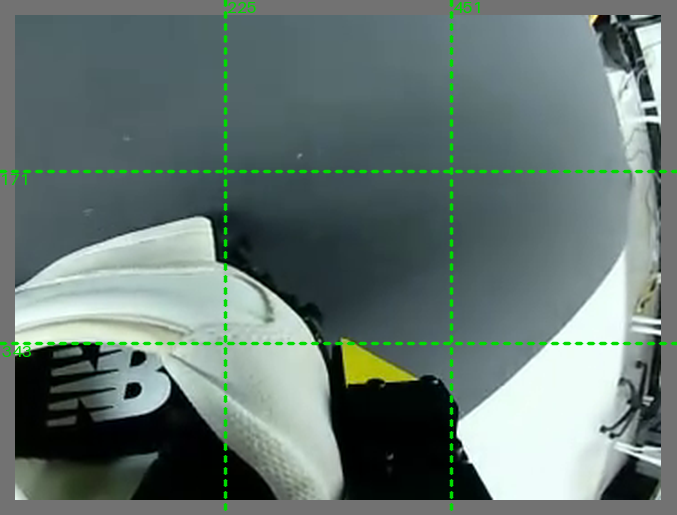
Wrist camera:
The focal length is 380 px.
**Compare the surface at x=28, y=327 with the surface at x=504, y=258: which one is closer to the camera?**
the surface at x=28, y=327

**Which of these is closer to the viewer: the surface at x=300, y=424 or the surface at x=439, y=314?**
the surface at x=300, y=424

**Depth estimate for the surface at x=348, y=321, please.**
21.4cm

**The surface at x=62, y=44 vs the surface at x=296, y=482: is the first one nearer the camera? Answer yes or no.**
no

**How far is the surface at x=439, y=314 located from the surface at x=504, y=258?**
7.0cm

